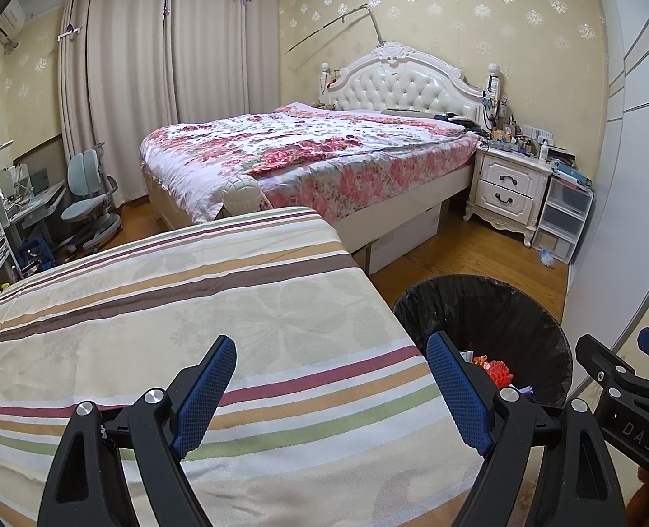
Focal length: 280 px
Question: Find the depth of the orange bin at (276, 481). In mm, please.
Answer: not found

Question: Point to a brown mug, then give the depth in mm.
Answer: no brown mug in this image

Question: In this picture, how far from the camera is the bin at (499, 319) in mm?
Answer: 376 mm

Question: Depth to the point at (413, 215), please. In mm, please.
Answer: 1267 mm

